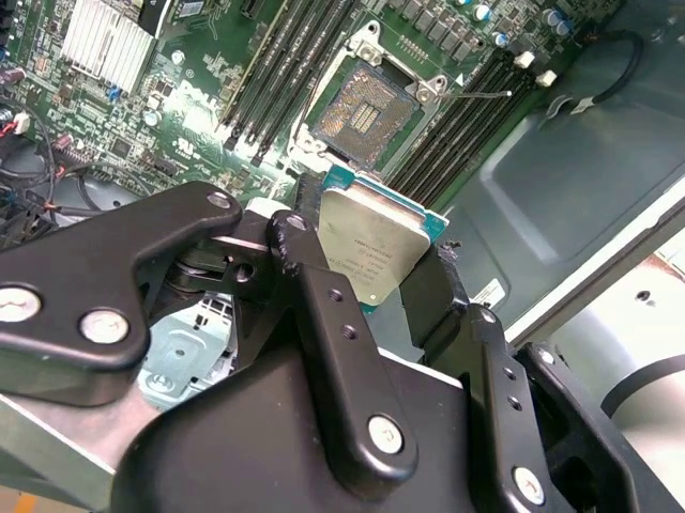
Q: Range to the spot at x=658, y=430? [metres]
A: 0.296 metres
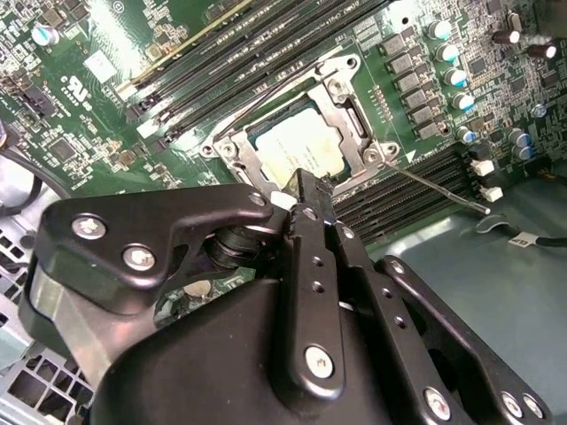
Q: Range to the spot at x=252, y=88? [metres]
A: 0.189 metres
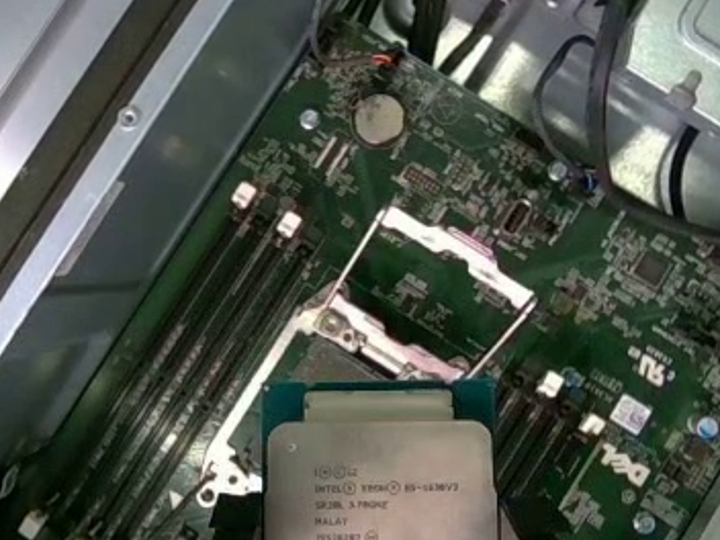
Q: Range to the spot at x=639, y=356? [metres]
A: 0.324 metres
